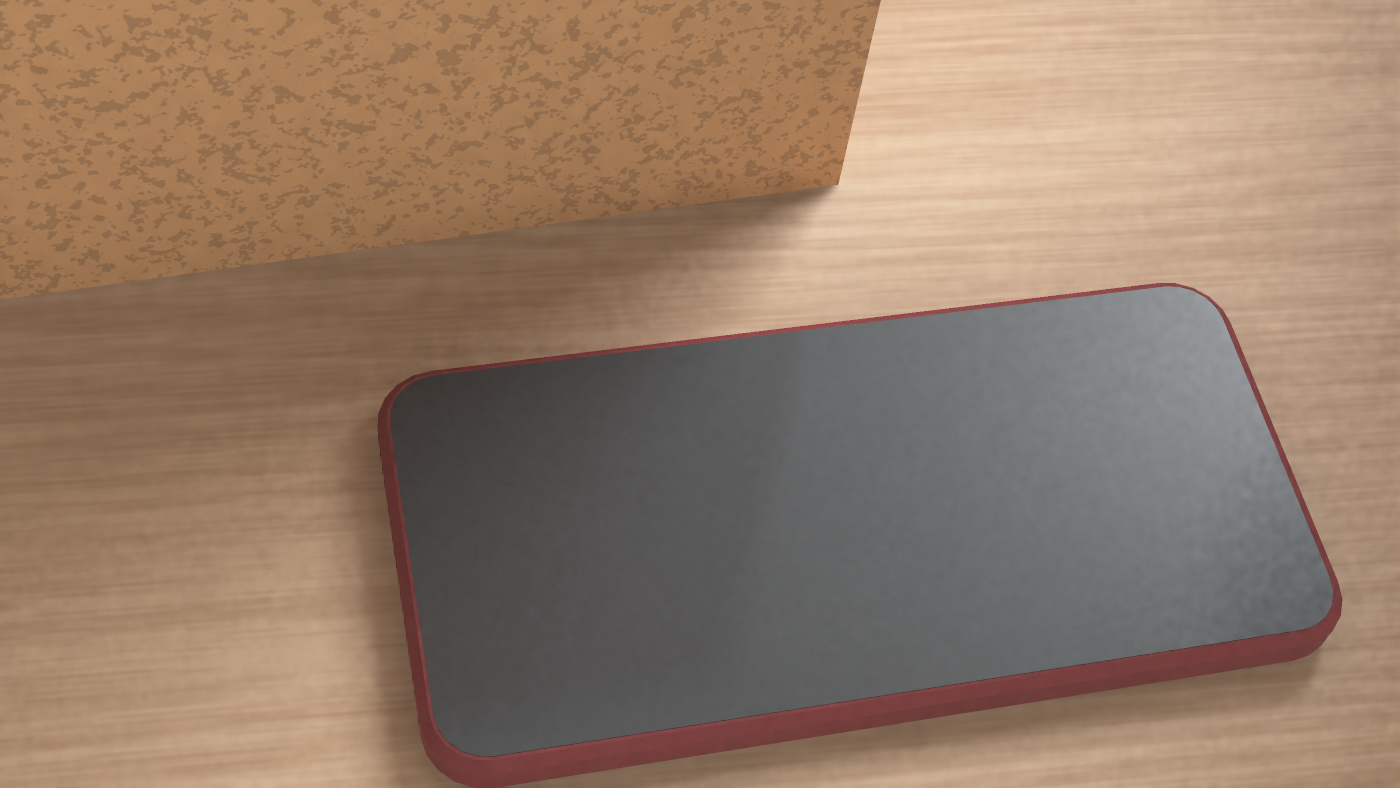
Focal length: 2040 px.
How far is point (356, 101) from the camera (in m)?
0.31
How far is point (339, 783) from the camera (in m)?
0.29
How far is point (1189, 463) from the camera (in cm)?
32.2
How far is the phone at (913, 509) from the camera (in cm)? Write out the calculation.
Real span ≈ 14.0 cm
Opposite edges: (399, 589), (1284, 453)
Span in pixels = √((1284 − 399)² + (589 − 453)²) = 895 px
Depth = focal length × real span / span in pixels = 2040 × 14.0 / 895 = 31.9 cm
